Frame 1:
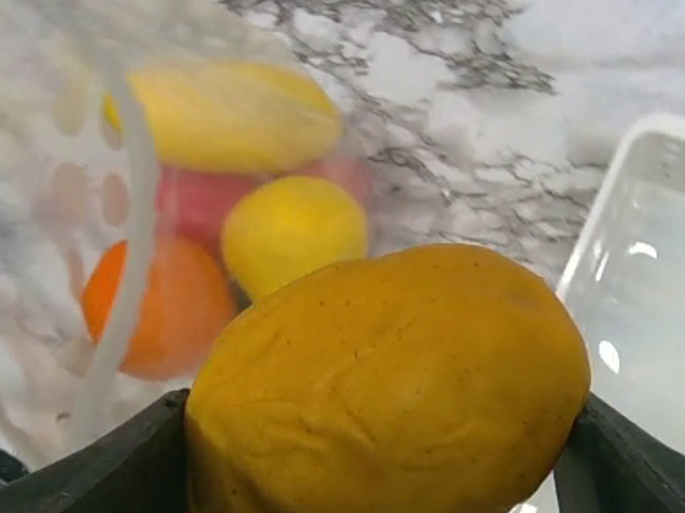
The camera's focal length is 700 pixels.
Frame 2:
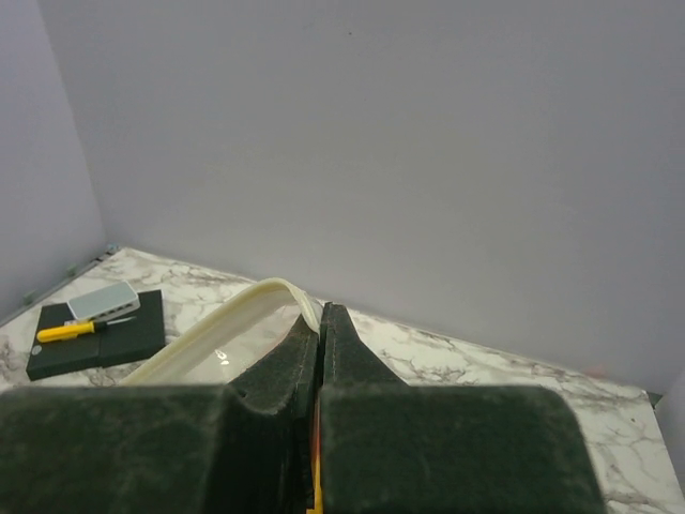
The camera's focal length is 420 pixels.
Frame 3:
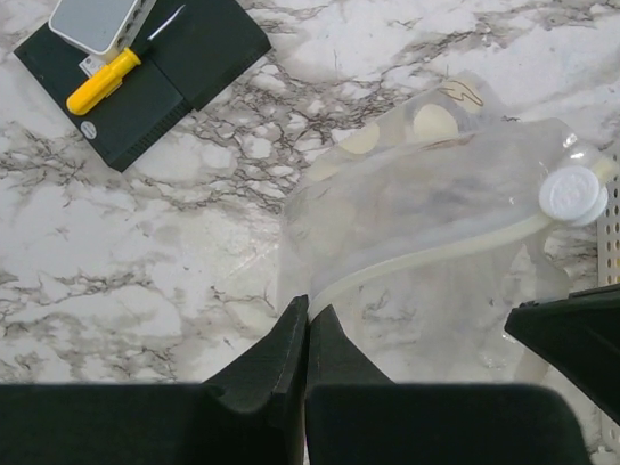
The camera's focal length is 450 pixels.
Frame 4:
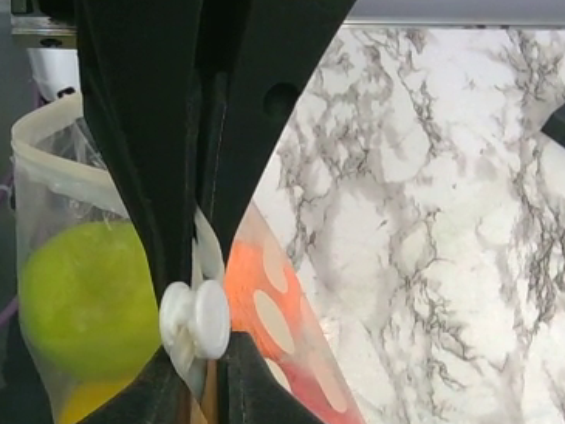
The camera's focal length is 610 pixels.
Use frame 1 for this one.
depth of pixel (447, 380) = 11.3 cm
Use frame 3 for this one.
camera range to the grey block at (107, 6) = 43.6 cm
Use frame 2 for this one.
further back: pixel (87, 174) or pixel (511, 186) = pixel (87, 174)
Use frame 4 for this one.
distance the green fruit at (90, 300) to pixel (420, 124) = 48.2 cm
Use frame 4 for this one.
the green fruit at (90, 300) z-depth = 22.4 cm
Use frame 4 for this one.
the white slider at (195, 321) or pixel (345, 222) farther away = pixel (345, 222)
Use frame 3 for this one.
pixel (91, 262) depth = 46.2 cm
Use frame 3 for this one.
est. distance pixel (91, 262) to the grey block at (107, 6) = 24.7 cm
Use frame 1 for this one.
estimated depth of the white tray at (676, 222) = 38.3 cm
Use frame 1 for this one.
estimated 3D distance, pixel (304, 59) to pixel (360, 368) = 39.7 cm
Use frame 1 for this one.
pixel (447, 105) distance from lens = 44.2 cm
